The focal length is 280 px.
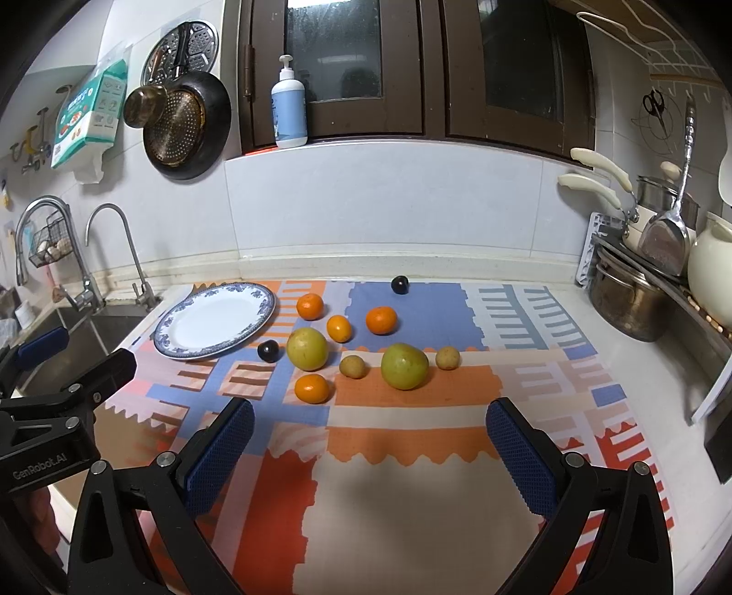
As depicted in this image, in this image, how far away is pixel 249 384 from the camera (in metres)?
0.30

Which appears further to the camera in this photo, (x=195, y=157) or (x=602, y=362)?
(x=195, y=157)

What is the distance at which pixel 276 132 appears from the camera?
402 mm

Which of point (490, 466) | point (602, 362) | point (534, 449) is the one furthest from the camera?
point (602, 362)

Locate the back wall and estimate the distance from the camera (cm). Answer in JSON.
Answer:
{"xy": [381, 194], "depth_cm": 45.1}

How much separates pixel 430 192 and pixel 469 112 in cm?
19.1

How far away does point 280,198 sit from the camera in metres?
0.46

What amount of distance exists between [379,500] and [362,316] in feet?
0.87

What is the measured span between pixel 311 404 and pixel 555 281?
521mm

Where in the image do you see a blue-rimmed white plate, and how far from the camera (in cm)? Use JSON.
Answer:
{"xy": [215, 321], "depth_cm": 40.7}

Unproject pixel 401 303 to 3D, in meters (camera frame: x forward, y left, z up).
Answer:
(0.438, -0.049, 0.018)

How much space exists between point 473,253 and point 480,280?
0.05 m

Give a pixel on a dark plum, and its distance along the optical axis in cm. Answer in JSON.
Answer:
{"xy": [268, 350], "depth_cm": 32.1}

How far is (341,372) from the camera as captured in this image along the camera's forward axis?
30.8cm

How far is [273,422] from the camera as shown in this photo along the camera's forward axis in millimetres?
254

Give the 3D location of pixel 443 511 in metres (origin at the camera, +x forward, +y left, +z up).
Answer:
(0.176, -0.057, -0.154)

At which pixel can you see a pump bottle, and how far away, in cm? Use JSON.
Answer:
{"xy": [288, 110], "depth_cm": 37.5}

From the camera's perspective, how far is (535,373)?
29.6 cm

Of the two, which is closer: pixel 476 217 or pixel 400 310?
pixel 400 310

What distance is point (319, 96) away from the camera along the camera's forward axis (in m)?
0.41

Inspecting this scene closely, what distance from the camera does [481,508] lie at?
0.571 ft

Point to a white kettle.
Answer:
[712,267]
